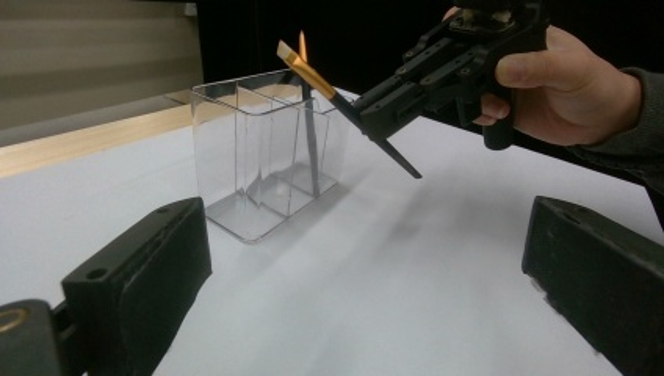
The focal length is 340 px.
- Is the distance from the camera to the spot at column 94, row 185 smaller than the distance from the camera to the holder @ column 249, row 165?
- no
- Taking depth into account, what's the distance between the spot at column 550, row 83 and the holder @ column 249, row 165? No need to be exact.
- Best guess: 196 mm.
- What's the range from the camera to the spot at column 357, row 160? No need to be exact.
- 389 mm or so.
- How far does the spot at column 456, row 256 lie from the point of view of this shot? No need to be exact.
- I'd say 272 mm.
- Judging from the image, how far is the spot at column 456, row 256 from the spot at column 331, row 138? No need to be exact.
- About 140 mm, straight-line.
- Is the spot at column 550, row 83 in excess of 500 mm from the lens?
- no
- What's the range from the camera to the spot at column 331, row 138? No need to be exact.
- The depth is 285 mm.
